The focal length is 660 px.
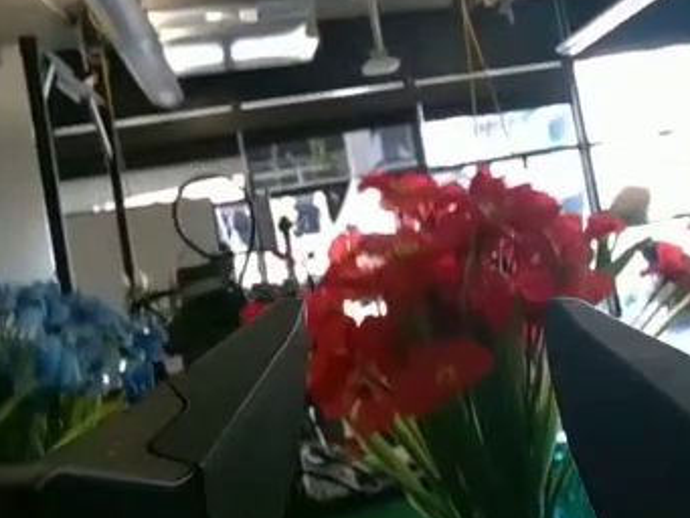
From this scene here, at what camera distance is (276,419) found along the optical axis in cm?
8.6

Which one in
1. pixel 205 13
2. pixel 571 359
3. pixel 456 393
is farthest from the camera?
pixel 205 13

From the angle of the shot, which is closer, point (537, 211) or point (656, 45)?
point (537, 211)

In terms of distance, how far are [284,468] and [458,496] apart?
21.5cm

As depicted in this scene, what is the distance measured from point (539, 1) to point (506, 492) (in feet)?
17.140

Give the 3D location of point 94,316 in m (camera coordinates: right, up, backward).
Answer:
(-0.162, -0.037, -0.439)

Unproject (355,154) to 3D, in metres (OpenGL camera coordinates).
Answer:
(0.083, 0.789, -4.933)

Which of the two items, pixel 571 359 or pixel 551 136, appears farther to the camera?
pixel 551 136

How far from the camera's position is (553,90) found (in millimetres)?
4813

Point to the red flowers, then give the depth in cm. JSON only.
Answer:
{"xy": [444, 318], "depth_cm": 26.0}

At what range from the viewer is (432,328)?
260 mm

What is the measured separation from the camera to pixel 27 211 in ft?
14.420

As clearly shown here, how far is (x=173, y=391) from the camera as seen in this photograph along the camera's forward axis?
0.245ft

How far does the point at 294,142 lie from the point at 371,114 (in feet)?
2.022

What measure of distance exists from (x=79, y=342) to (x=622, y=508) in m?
0.400

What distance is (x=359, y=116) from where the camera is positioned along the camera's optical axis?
4918mm

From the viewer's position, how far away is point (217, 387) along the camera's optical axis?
75mm

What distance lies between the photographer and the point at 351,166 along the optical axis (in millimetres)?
4937
